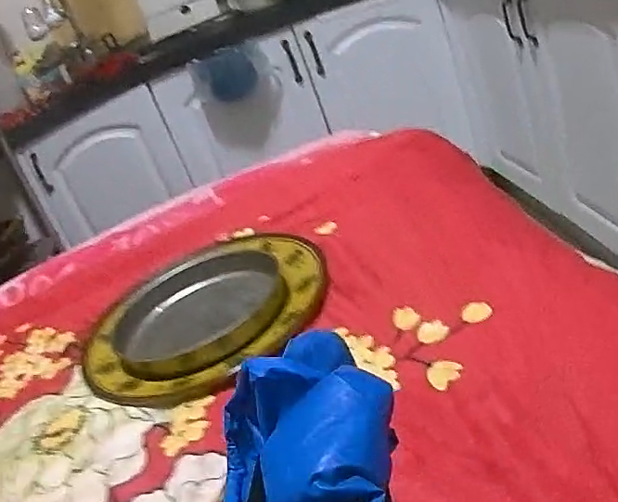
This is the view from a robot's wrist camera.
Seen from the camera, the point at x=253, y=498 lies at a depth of 10 centimeters.
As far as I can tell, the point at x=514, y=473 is 22 centimeters from the camera.
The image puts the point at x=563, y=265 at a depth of 33 centimeters.
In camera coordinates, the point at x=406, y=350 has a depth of 31 centimeters.
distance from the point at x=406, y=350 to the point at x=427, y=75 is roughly 139 centimeters
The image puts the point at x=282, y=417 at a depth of 12 centimeters.
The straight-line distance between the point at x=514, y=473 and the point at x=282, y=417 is 15 centimeters.
